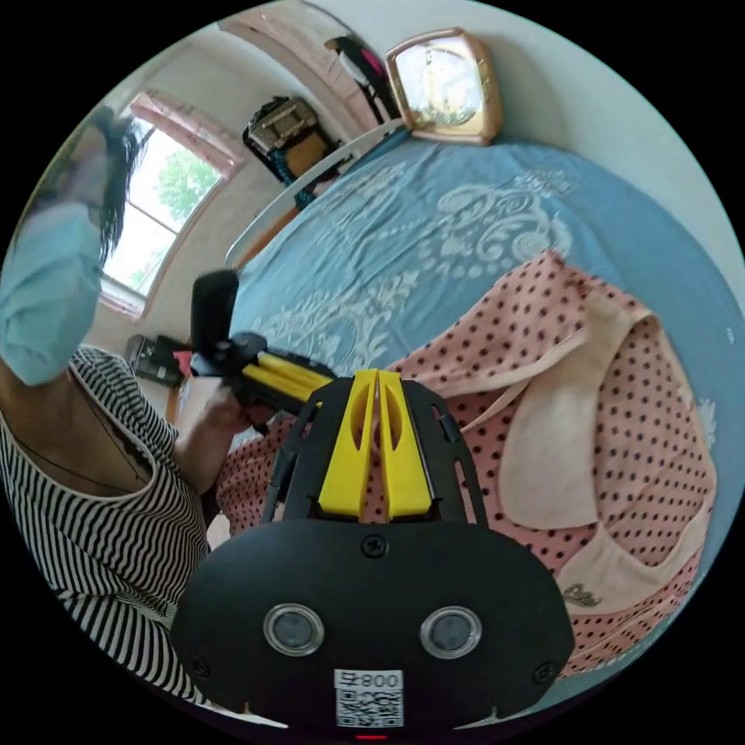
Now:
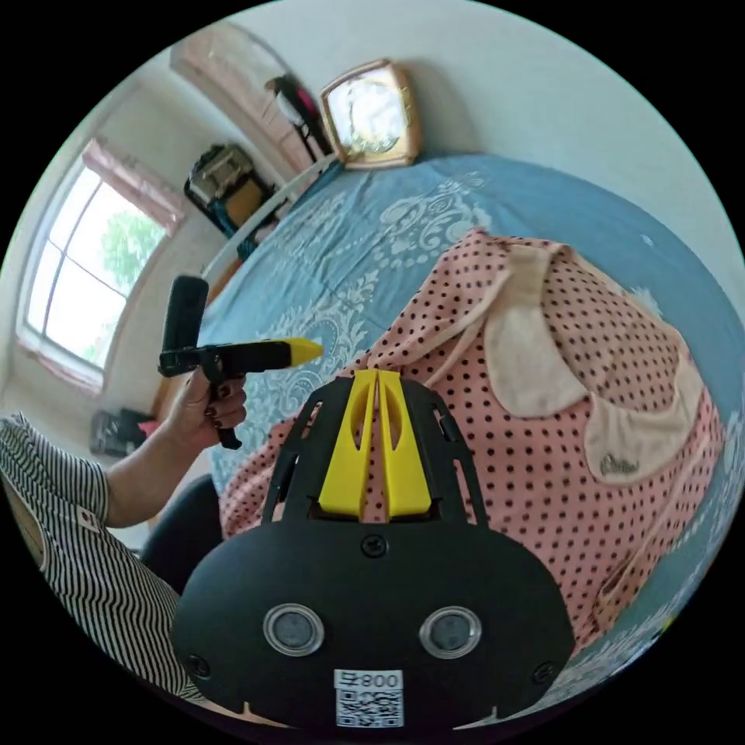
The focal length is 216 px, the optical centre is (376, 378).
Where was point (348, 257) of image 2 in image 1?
[390, 244]
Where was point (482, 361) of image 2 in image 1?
[501, 438]
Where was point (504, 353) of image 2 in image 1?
[530, 438]
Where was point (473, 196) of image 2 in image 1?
[555, 203]
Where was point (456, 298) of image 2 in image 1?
[505, 345]
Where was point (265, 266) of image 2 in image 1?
[306, 232]
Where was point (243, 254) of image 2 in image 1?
[300, 204]
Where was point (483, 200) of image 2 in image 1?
[565, 212]
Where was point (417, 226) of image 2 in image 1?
[479, 225]
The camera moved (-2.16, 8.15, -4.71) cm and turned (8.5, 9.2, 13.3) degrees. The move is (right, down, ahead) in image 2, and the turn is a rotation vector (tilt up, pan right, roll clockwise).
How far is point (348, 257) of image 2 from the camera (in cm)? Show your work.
Same point in image 1: (390, 244)
Lens distortion: too large to triangulate
Depth ≈ 43.4 cm
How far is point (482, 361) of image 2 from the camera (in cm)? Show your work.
Same point in image 1: (501, 438)
Lens distortion: too large to triangulate
Depth ≈ 24.7 cm
